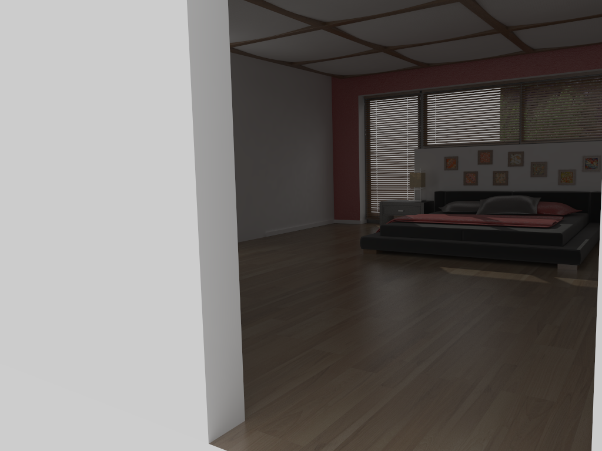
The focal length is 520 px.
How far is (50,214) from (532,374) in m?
2.30

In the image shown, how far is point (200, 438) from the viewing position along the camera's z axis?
190 centimetres

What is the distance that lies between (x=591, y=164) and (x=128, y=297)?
6.39 m

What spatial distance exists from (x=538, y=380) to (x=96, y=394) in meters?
1.95

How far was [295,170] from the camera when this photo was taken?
7.96 meters

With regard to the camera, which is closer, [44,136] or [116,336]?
[116,336]

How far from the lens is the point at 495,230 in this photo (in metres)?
5.13

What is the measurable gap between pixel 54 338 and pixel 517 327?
251 centimetres

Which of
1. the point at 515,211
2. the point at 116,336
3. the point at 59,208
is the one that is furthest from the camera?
the point at 515,211

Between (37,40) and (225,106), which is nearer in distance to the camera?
(225,106)

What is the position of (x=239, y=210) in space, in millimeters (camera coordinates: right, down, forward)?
(-817, -199, 6933)

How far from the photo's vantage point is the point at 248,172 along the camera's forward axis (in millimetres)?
7061

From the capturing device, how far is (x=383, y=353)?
273 cm

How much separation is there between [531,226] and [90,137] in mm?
4444

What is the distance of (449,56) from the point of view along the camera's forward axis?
662 cm

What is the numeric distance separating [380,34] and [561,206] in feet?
9.87

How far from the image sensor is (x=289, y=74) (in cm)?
773

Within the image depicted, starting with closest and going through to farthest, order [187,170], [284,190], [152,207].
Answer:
[187,170] → [152,207] → [284,190]

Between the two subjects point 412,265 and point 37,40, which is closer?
point 37,40

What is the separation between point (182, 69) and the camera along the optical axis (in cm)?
175

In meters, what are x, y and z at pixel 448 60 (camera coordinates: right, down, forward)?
(1.99, -2.22, 7.03)

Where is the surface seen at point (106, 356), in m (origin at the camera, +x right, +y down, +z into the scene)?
(-0.82, 0.55, 2.18)

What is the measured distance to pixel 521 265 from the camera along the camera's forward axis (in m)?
4.91
